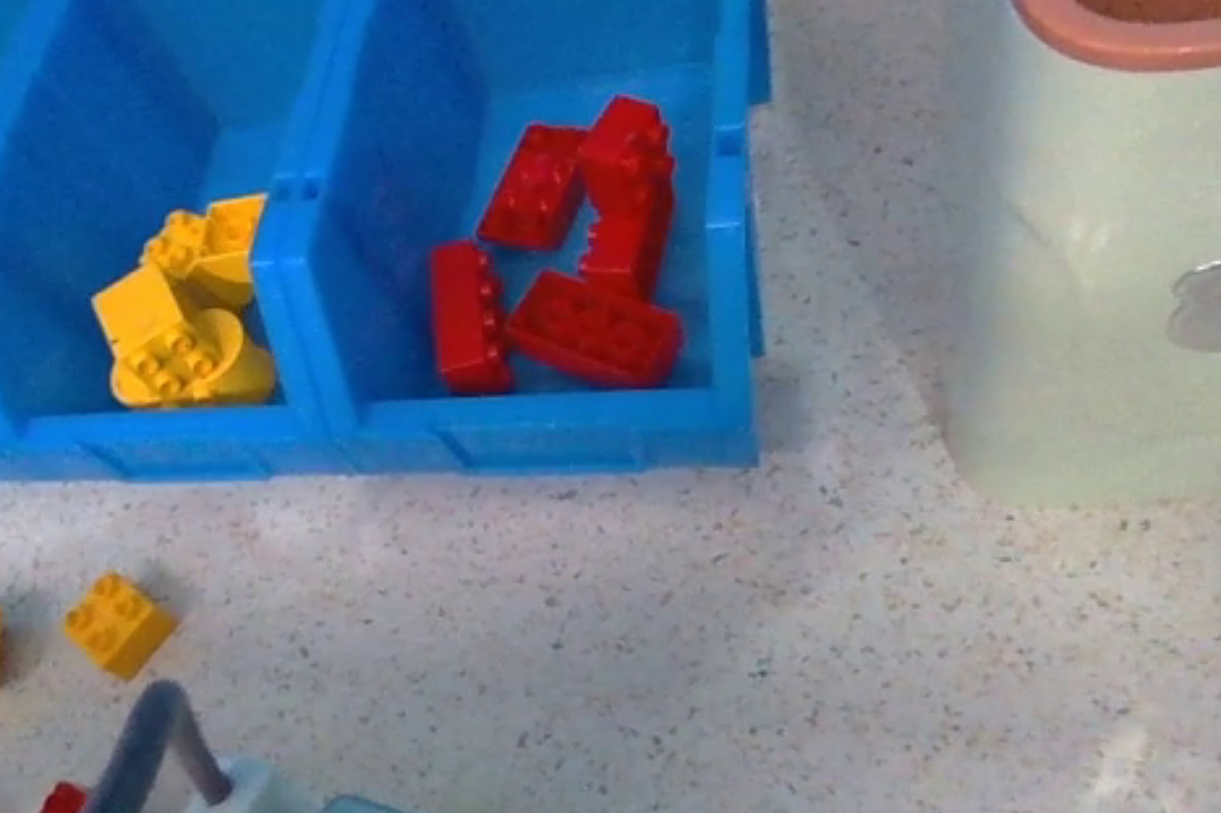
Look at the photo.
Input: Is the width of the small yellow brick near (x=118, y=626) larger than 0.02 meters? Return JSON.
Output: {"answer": true}
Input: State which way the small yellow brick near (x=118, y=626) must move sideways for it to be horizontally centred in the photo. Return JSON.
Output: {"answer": "right"}
